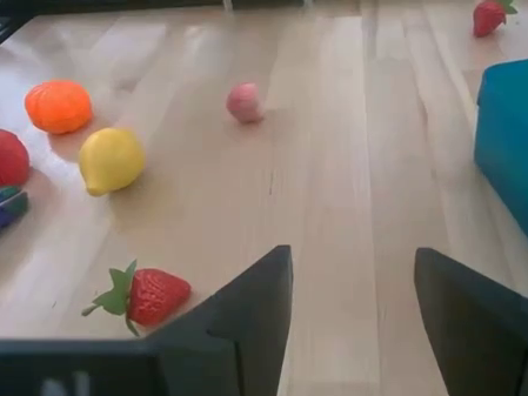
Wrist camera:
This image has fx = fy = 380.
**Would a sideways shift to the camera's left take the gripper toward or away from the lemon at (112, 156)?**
toward

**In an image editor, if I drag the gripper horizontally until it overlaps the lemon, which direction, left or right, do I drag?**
left

